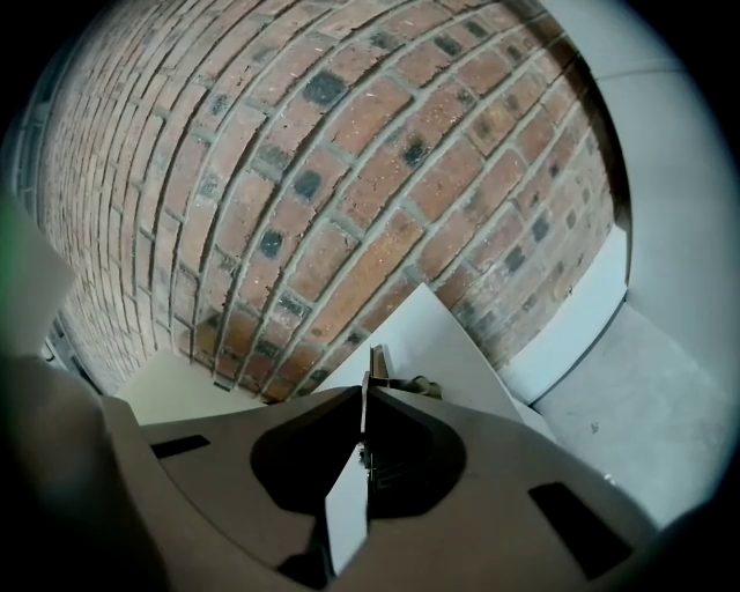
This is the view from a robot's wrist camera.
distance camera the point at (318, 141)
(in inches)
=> 6.0
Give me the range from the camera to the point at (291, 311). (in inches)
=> 9.8
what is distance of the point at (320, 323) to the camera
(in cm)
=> 26.3
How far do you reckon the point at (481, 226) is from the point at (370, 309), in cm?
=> 20.0
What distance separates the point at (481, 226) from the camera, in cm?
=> 21.0
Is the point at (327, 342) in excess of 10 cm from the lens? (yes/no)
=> yes
